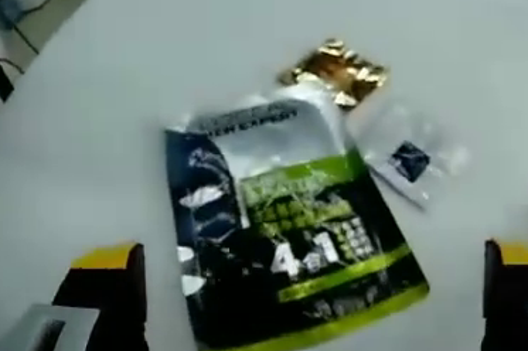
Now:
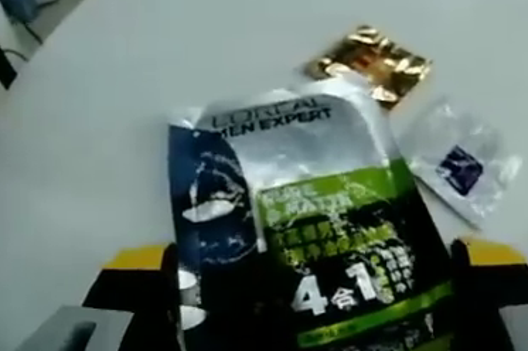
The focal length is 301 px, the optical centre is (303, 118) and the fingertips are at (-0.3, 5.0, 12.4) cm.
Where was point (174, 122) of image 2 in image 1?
[168, 127]
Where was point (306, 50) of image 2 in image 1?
[281, 55]
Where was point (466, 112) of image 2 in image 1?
[418, 112]
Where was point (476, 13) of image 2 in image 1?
[438, 20]
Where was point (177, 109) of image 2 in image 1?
[166, 112]
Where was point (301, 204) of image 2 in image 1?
[275, 187]
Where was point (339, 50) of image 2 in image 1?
[308, 61]
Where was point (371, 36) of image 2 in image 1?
[337, 48]
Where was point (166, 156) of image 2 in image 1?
[163, 155]
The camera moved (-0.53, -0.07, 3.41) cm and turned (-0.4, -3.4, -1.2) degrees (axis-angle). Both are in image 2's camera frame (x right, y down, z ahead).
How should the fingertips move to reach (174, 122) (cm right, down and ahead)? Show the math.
Same point in image 1: (168, 127)
Lens distortion: too large to triangulate
Depth ≈ 16.5 cm
Right of the camera ≈ -7.6 cm
Down from the camera ≈ 0.3 cm
From the fingertips = (right, down, depth) − fingertips = (-7.6, 0.3, 16.5) − (-0.3, 5.0, 12.4) = (-7.3, -4.7, 4.1) cm
Would the fingertips close on that exact spot? no
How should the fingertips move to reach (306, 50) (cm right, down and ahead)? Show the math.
Same point in image 1: (281, 55)
Lens distortion: small
With the camera's turn undone = (281, 55) rotated by (0.4, 3.4, 1.2) degrees = (300, 53)
Disparity in x = 300 − 306 = -6 px, too small to triangulate
Depth ≈ 20.5 cm
Right of the camera = (x − centre x) × depth ÷ focal length = (306 − 303) × 20.5 ÷ 301 = 0.2 cm
Down from the camera = (y − centre y) × depth ÷ focal length = (50 − 118) × 20.5 ÷ 301 = -4.6 cm
From the fingertips = (right, down, depth) − fingertips = (0.2, -4.6, 20.5) − (-0.3, 5.0, 12.4) = (0.5, -9.6, 8.1) cm
Would the fingertips close on that exact spot? no
